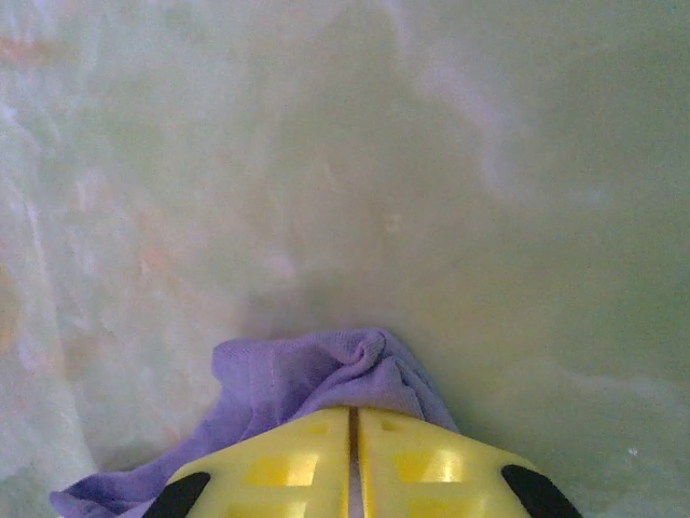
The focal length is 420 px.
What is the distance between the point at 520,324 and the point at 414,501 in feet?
0.117

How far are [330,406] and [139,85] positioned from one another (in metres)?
0.095

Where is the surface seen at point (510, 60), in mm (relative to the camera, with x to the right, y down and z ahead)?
(25, -31, 65)

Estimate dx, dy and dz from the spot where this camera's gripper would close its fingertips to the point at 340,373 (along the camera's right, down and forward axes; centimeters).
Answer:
(-0.4, -1.1, 0.0)

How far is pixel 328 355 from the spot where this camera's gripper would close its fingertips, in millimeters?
16

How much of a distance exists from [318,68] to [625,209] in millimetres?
60

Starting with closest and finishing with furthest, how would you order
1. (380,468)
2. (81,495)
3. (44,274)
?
(380,468)
(44,274)
(81,495)

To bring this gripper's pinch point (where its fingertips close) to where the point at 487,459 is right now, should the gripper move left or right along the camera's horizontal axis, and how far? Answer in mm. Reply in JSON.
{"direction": "right", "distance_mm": 20}

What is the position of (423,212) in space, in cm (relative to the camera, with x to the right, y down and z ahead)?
(1.4, -0.9, 7.9)

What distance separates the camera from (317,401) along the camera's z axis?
91mm

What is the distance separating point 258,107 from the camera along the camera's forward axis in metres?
0.092

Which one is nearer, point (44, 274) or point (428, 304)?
point (428, 304)

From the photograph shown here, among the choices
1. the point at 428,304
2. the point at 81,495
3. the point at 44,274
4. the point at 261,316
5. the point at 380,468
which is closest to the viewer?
the point at 380,468

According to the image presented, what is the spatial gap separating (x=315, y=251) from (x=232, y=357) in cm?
4.2

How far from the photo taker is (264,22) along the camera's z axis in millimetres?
85

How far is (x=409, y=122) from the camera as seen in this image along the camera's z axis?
0.076m

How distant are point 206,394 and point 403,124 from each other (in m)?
0.103

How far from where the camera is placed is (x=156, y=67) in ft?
0.343

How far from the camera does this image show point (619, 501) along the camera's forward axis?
7.5 cm

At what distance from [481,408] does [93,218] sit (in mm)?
131

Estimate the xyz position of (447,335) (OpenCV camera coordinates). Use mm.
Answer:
(20, 15, 83)

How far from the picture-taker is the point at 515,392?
3.13 inches

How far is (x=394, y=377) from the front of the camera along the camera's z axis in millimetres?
86

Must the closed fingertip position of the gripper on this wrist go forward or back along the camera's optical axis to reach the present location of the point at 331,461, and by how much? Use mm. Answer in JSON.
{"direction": "back", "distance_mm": 27}

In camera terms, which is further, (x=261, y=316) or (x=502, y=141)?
(x=261, y=316)

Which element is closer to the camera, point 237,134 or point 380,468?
point 380,468

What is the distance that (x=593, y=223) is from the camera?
0.065 m
